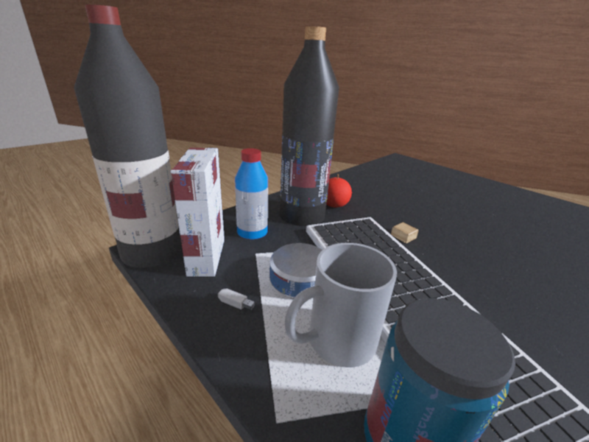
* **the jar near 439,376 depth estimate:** 17.6 cm.
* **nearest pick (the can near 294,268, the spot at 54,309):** The can near 294,268.
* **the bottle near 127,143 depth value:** 35.8 cm.
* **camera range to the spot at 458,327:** 20.4 cm.
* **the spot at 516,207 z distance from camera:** 68.9 cm.
